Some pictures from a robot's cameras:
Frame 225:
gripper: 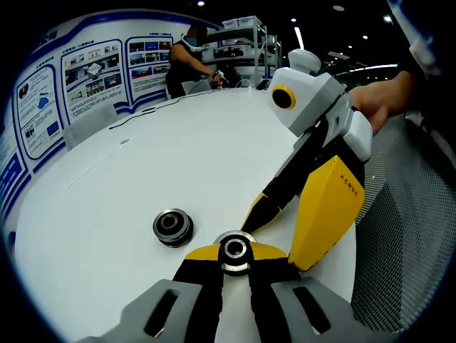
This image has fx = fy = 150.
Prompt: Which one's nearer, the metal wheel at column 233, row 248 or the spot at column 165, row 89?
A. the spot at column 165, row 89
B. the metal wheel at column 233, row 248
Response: B.

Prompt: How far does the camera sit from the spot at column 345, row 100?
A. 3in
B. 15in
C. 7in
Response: A.

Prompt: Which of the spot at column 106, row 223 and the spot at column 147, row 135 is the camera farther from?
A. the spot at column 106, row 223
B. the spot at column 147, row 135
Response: B.

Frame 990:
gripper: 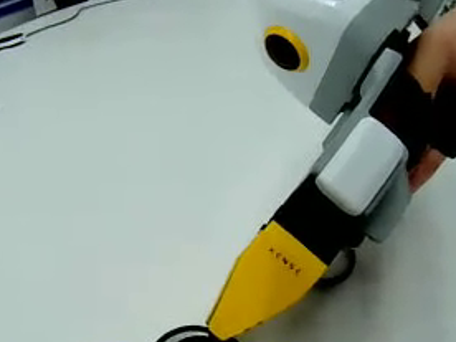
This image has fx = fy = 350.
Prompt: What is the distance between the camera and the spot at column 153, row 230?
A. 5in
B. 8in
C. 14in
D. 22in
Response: B.

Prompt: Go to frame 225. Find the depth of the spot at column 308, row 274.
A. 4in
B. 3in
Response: A.

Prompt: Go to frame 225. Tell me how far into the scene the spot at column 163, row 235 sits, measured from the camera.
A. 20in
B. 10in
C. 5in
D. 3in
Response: C.

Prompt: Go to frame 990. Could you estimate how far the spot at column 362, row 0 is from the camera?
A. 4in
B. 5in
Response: B.

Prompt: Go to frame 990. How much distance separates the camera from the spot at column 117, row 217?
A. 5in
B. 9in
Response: B.

